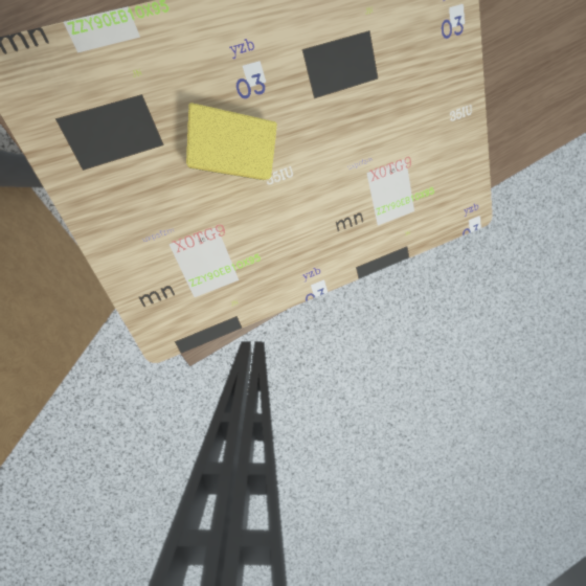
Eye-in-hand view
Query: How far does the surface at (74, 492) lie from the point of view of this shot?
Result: It's roughly 53.4 inches from the lens.
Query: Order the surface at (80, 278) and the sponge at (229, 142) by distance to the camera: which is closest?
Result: Should be the sponge at (229, 142).
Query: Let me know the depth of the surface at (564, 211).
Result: Somewhere near 65.2 inches.
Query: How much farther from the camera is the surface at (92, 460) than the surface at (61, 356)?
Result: My estimate is 24.8 inches.
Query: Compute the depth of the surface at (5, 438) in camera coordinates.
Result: The camera is 19.2 inches from the surface at (5, 438).
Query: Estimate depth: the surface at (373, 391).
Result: Maybe 65.3 inches.
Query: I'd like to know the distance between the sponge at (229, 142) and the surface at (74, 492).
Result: 66.8 inches or so.
